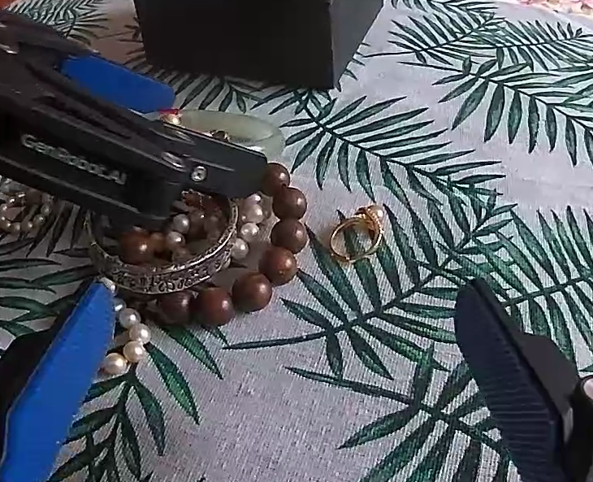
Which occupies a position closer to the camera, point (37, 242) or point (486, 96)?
point (37, 242)

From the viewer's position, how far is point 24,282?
0.188m

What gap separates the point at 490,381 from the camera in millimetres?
96

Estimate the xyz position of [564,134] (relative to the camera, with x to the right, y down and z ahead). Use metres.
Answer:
(0.141, -0.050, 0.230)

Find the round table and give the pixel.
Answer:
(531,136)

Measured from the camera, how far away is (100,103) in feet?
0.418

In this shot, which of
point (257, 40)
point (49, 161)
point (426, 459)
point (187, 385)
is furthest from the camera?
point (257, 40)

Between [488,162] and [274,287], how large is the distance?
116 mm

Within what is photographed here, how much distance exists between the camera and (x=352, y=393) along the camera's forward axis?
0.501ft

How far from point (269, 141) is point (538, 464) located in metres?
0.194

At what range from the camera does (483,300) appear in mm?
105

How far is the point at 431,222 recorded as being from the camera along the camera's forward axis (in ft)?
0.651

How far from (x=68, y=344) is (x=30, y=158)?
47 millimetres

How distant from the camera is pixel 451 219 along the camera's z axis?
0.650 ft

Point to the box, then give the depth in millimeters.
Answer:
(259, 6), 239 millimeters

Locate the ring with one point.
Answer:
(357, 233)

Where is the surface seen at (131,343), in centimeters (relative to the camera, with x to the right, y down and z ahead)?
(-5.6, 3.6, 16.3)

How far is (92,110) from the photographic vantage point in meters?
0.120

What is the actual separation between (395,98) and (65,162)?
0.193 metres

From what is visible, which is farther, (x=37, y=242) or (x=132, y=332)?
(x=37, y=242)
